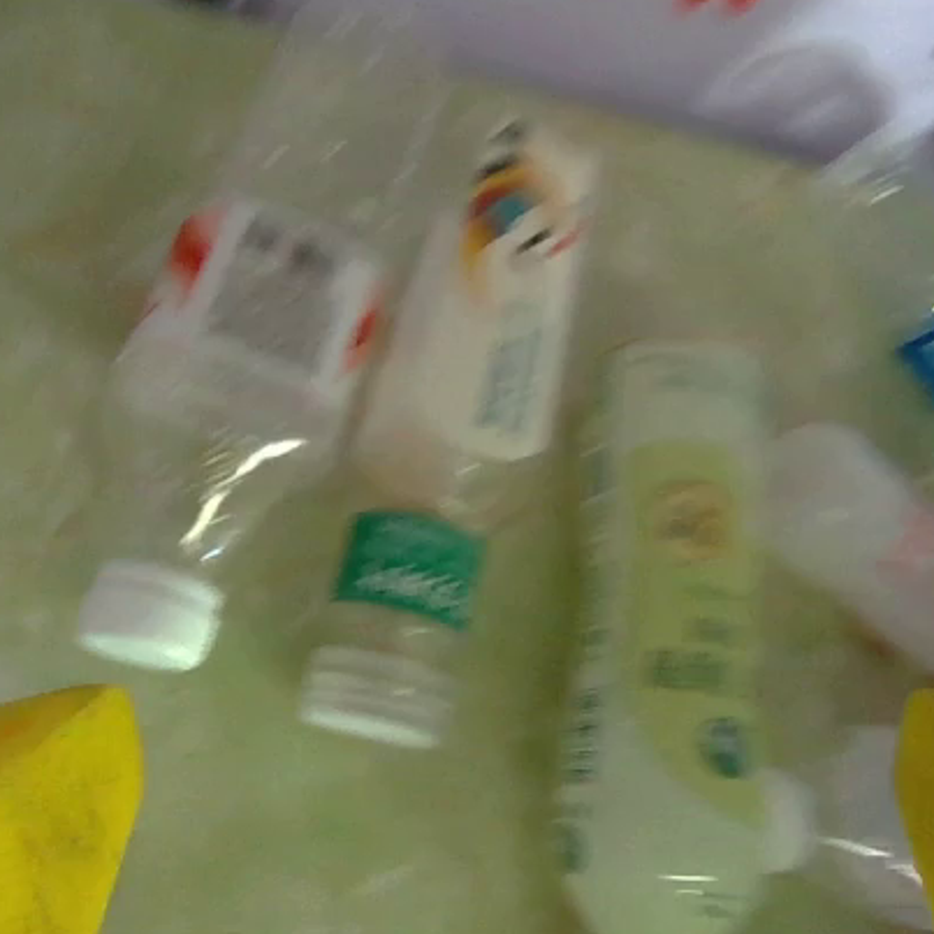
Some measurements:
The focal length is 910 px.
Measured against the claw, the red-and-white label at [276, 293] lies left.
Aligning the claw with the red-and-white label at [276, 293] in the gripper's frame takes 67 mm to the left and 26 mm down.
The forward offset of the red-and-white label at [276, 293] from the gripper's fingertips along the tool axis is 161 mm.
